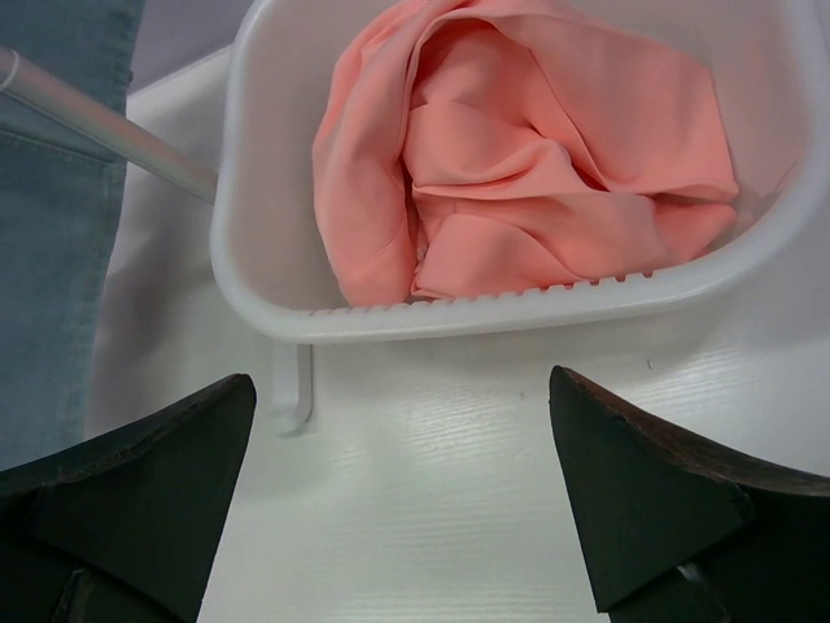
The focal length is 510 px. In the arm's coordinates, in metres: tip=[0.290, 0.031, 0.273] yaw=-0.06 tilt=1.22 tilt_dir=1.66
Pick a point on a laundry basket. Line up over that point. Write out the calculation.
Laundry basket: at (761, 46)
Where the gripper would land: (541, 441)
Error right in the image ≈ 0.149 m
Error up in the image ≈ 0.183 m
Image right, in the arm's axes = (cos(yaw), sin(yaw)) = (cos(-0.06), sin(-0.06)) = (0.998, -0.060)
Image up, in the arm's axes = (-sin(yaw), cos(yaw)) = (0.060, 0.998)
Move = error right × image right + error up × image up = 0.149 × (0.998, -0.060) + 0.183 × (0.060, 0.998) = (0.160, 0.174) m
New position = tip + move = (0.290, 0.031) + (0.160, 0.174) = (0.450, 0.205) m
Length of the move = √(0.160² + 0.174²) = 0.236 m
Lined up already (within 0.02 m)? 0.236 ≥ 0.02, so no
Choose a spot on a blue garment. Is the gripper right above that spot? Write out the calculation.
Blue garment: at (61, 182)
Where the gripper would land: (541, 441)
Error right in the image ≈ -0.310 m
Error up in the image ≈ 0.187 m
Image right, in the arm's axes = (cos(yaw), sin(yaw)) = (cos(-0.06), sin(-0.06)) = (0.998, -0.060)
Image up, in the arm's axes = (-sin(yaw), cos(yaw)) = (0.060, 0.998)
Move = error right × image right + error up × image up = -0.310 × (0.998, -0.060) + 0.187 × (0.060, 0.998) = (-0.298, 0.205) m
New position = tip + move = (0.290, 0.031) + (-0.298, 0.205) = (-0.008, 0.236) m
Length of the move = √((-0.298)² + 0.205²) = 0.362 m
Lined up (within 0.02 m)? 0.362 ≥ 0.02, so no
